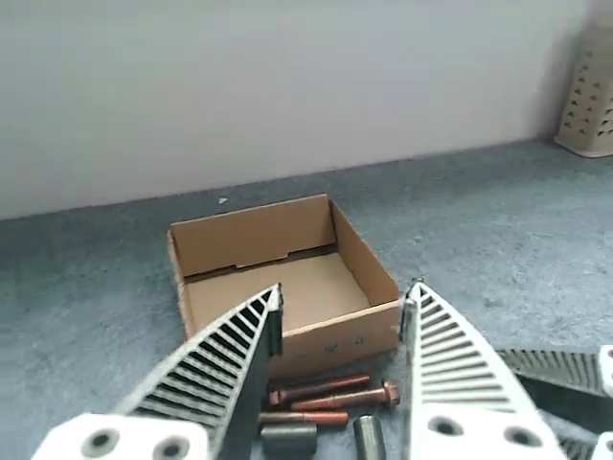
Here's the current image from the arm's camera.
> Any idea how far the loose bolts at pixel x=341, y=400 is from the pale wall at pixel x=287, y=86?
[A] 34.0 centimetres
[B] 72.6 centimetres
A
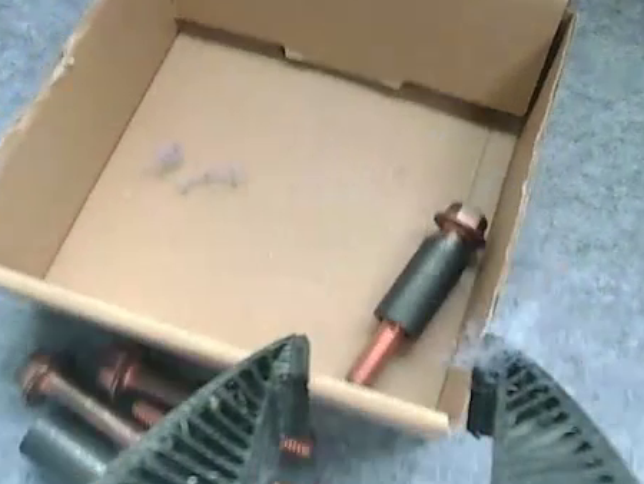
> Any idea how far pixel x=138, y=70 is from pixel x=331, y=447?
[A] 15.9 centimetres
[B] 23.1 centimetres
A
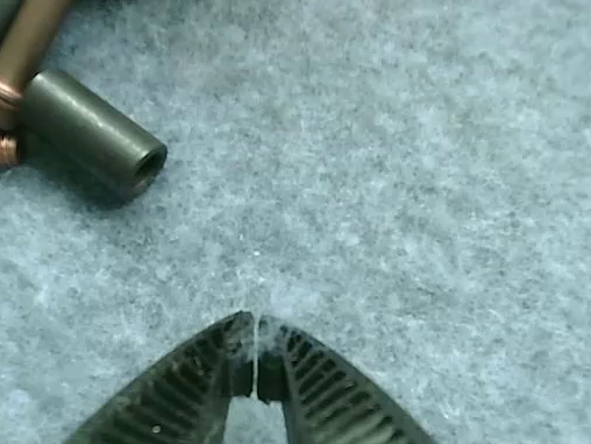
> Any idea how far pixel x=198, y=329 is from the end sleeve at pixel x=95, y=134?
[A] 3.0 centimetres
[B] 5.5 centimetres
B
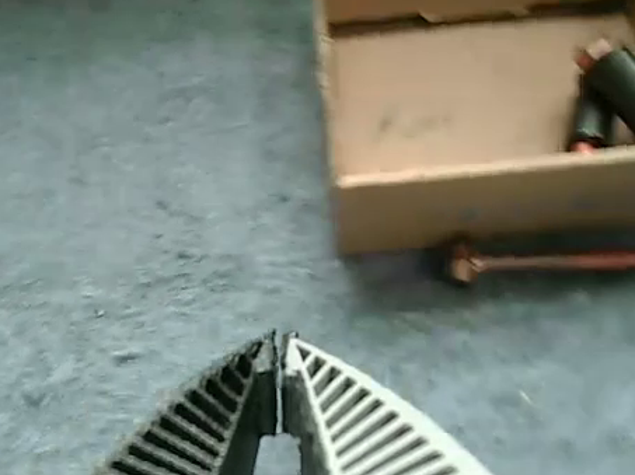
> Any idea how far pixel x=171, y=152 is from pixel x=446, y=212?
[A] 13.3 centimetres
[B] 8.3 centimetres
[C] 33.9 centimetres
[D] 21.2 centimetres
A
